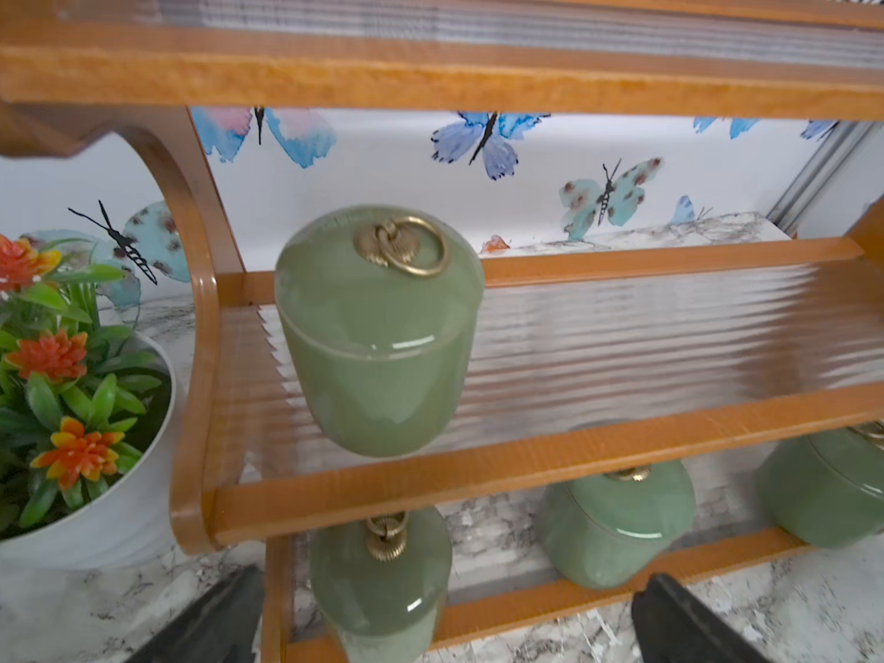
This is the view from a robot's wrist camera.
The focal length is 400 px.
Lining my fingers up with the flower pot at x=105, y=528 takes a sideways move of 18.0 centimeters to the left.
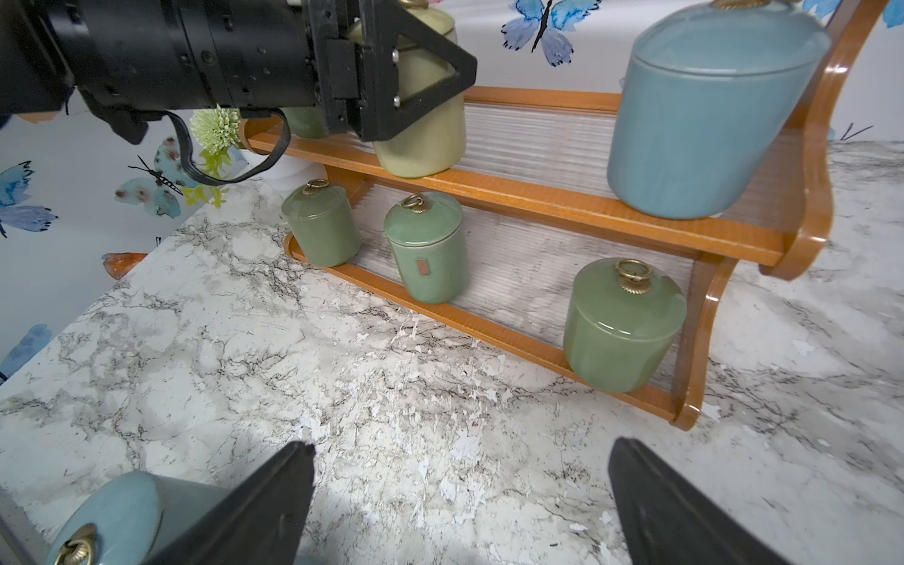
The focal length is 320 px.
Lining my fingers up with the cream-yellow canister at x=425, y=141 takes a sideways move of 2.8 centimeters to the left.
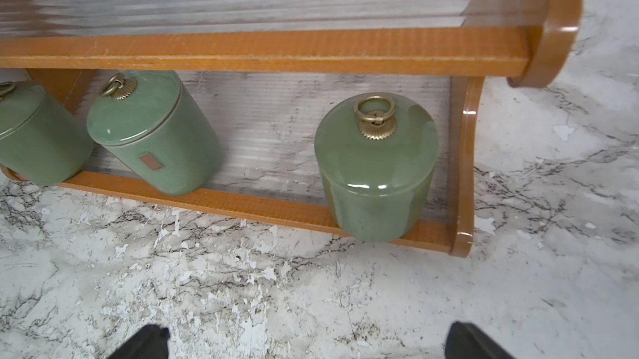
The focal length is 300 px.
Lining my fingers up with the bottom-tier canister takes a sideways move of 3.8 centimeters to the right.
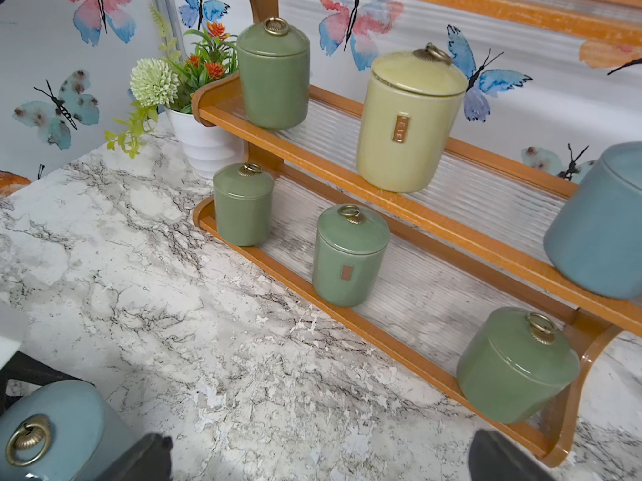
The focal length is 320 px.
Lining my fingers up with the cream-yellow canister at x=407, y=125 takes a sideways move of 6.9 centimeters to the right.
